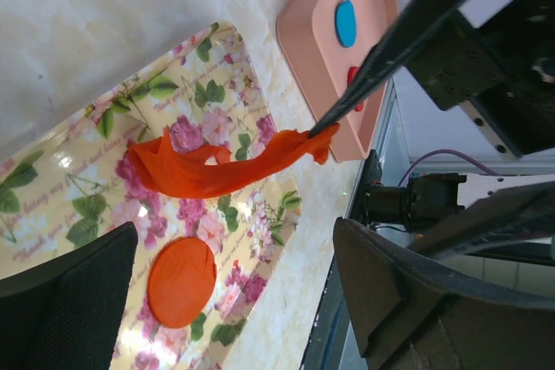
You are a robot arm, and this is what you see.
aim check on the floral tray at pixel <62, 192>, tolerance 4 centimetres
=> no
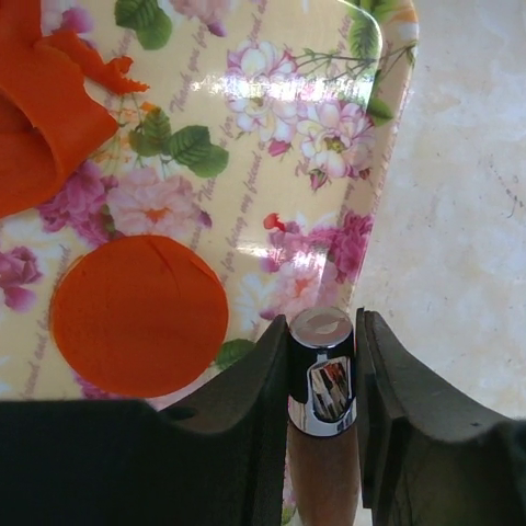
aim check on the floral tray at pixel <239, 167>, tolerance 1.8 centimetres
=> no
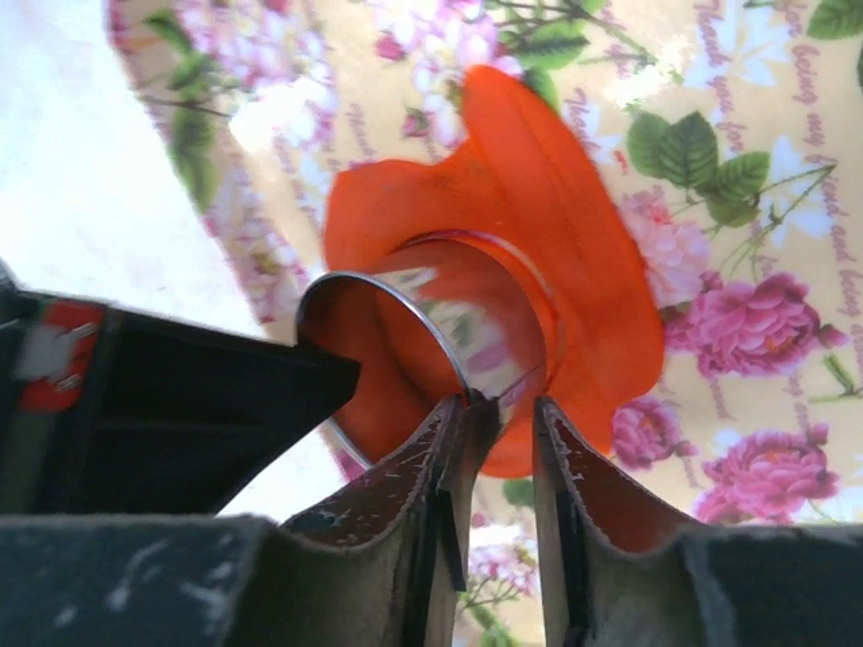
aim check on the floral tray at pixel <774, 121>, tolerance 4 centimetres
=> no
